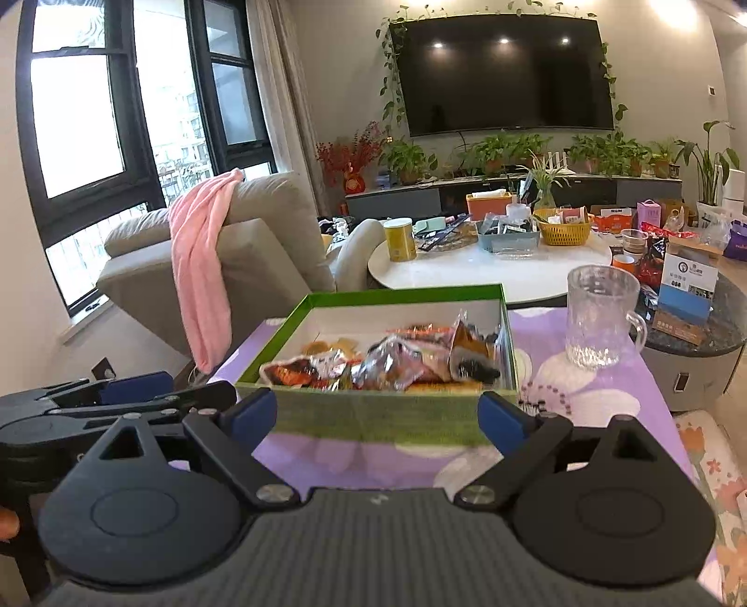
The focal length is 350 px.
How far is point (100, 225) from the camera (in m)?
1.036
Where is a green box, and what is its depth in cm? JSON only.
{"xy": [437, 418], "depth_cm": 28.4}
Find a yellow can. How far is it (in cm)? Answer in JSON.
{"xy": [400, 243], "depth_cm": 101.0}
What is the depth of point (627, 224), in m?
1.926
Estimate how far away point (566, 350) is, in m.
0.376
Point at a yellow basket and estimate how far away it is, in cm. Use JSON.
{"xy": [566, 235], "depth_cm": 89.2}
